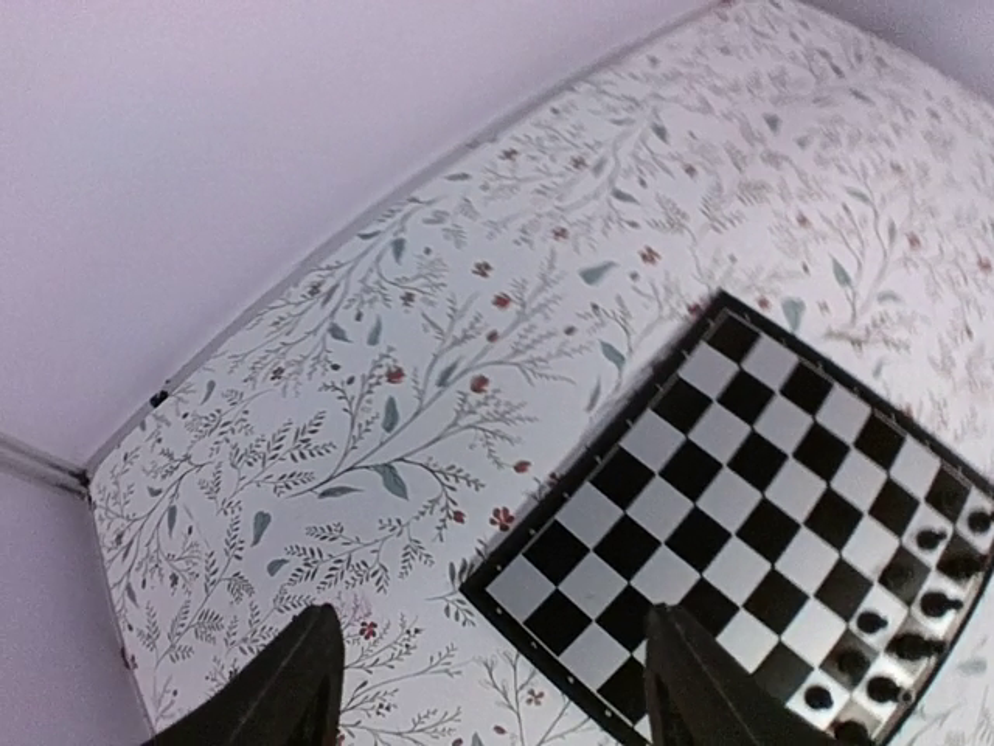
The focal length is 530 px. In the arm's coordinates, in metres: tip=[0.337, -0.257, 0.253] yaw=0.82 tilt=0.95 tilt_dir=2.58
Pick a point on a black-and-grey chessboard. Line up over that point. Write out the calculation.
Black-and-grey chessboard: pixel (757, 493)
Going straight down, the gripper lands at: (593, 623)
Error right in the image ≈ 0.108 m
Error up in the image ≈ 0.069 m
Image right, in the arm's axes = (cos(yaw), sin(yaw)) = (cos(0.82), sin(0.82)) = (0.682, 0.731)
Image up, in the arm's axes = (-sin(yaw), cos(yaw)) = (-0.731, 0.682)
Move = error right × image right + error up × image up = 0.108 × (0.682, 0.731) + 0.069 × (-0.731, 0.682) = (0.023, 0.126) m
New position = tip + move = (0.337, -0.257) + (0.023, 0.126) = (0.360, -0.131) m
Distance to move = √(0.023² + 0.126²) = 0.128 m
Already lined up (within 0.02 m)? 0.128 ≥ 0.02, so no
